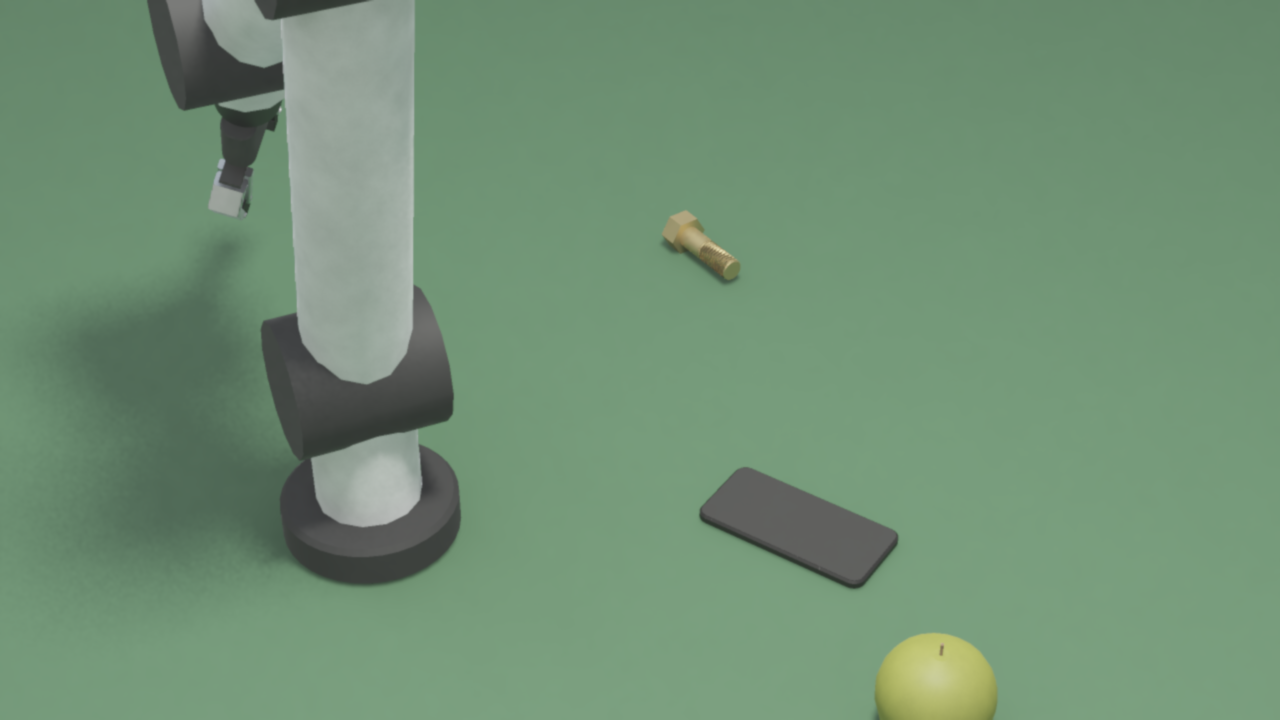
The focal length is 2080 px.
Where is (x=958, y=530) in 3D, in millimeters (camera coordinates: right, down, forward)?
(243, 130, 1582)

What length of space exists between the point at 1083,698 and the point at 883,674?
160 millimetres

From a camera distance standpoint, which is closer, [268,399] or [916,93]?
[268,399]

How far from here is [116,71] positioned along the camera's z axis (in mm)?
2113

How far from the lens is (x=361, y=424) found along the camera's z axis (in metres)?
1.456

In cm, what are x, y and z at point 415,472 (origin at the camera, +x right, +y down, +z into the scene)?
(-16.6, 8.3, 153.7)

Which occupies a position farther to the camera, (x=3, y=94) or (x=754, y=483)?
(x=3, y=94)

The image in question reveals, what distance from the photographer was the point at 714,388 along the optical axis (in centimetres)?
171.5

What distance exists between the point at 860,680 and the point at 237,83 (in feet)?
1.952

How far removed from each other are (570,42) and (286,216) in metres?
0.408

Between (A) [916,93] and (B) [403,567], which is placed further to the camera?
(A) [916,93]

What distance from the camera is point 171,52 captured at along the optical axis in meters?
1.388

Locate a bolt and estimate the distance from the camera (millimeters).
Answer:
(694, 241), 1841 millimeters

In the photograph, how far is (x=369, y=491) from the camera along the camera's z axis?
1.513 meters

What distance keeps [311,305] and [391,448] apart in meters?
0.150

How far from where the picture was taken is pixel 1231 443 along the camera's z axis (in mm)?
1662

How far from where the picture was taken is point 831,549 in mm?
1554

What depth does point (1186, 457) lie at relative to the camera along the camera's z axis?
1.649 meters
